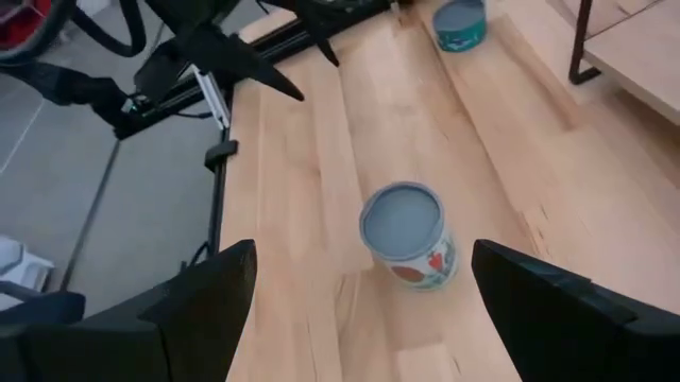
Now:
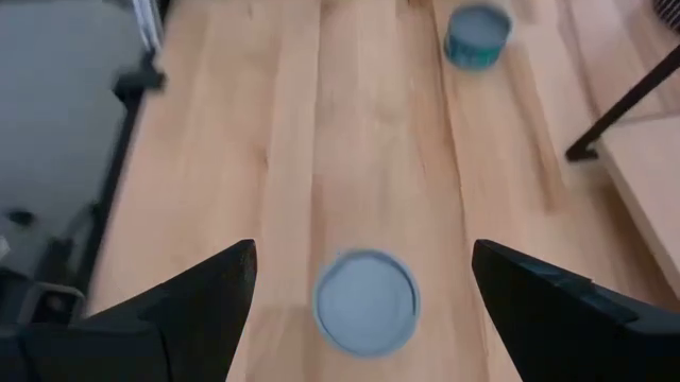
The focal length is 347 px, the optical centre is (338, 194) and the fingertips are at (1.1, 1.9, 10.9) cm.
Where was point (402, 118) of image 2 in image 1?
[417, 107]
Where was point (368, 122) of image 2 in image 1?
[390, 120]
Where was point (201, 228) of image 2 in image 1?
[280, 238]
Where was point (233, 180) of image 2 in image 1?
[297, 195]
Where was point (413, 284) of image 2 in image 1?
[438, 203]
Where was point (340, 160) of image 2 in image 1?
[375, 153]
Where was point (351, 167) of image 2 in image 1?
[385, 155]
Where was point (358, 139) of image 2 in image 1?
[386, 134]
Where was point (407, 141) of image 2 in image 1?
[426, 121]
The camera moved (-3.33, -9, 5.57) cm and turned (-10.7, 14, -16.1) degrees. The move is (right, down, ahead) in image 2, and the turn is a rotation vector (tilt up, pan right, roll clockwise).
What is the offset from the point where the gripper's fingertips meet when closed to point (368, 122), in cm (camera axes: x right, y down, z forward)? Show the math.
In image 1: (390, 120)
Lens distortion: small
With the camera's turn undone = (390, 120) rotated by (10.7, -14, 16.1) degrees = (335, 57)
Disparity in y = 57 - 122 = -65 px
Pixels from centre = 57 - 194 = -137 px
Depth = (focal length * move down - pixels from centre * move ahead) / disparity = (347 * (-9) - (-137) * 5.57) / (-65) = (-3123 - (-763.09)) / (-65) = -2359.91 / (-65) = 36.3 cm
Right of the camera = (x - centre x) * depth / focal length = (368 - 338) * 36.3 / 347 = 3.1 cm
Down from the camera = (y - centre y) * depth / focal length = (122 - 194) * 36.3 / 347 = -7.5 cm
Offset = (right, down, depth) - fingertips = (3.1, -7.5, 36.3) - (1.1, 1.9, 10.9) = (2.0, -9.4, 25.4) cm
Between the fingers? no
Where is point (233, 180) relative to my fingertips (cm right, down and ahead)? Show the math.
In image 1: (297, 195)
Lens distortion: small
With the camera's turn undone = (297, 195) rotated by (10.7, -14, 16.1) degrees = (217, 103)
Disparity in y = 103 - 180 = -77 px
Pixels from centre = 103 - 194 = -91 px
Depth = (focal length * move down - pixels from centre * move ahead) / disparity = (347 * (-9) - (-91) * 5.57) / (-77) = (-3123 - (-506.87)) / (-77) = -2616.13 / (-77) = 34.0 cm
Right of the camera = (x - centre x) * depth / focal length = (233 - 338) * 34.0 / 347 = -10.3 cm
Down from the camera = (y - centre y) * depth / focal length = (180 - 194) * 34.0 / 347 = -1.4 cm
Offset = (right, down, depth) - fingertips = (-10.3, -1.4, 34.0) - (1.1, 1.9, 10.9) = (-11.4, -3.3, 23.1) cm
Between the fingers? no
